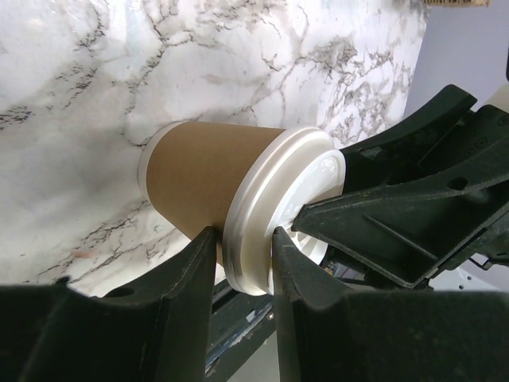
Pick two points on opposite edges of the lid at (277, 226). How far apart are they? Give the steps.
Actual span ≈ 8.2 cm
Endpoints: (260, 293), (304, 127)
Span in pixels = √((304 - 260)² + (293 - 127)²) = 172 px
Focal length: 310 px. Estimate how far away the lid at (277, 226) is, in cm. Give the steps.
Distance from the camera = focal length × actual span / span in pixels = 310 × 8.2 / 172 = 14.8 cm
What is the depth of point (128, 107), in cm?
17.0
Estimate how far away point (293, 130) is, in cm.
14.1
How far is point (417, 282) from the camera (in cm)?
17.4
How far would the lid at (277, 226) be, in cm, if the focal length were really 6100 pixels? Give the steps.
Distance from the camera = focal length × actual span / span in pixels = 6100 × 8.2 / 172 = 290.8 cm
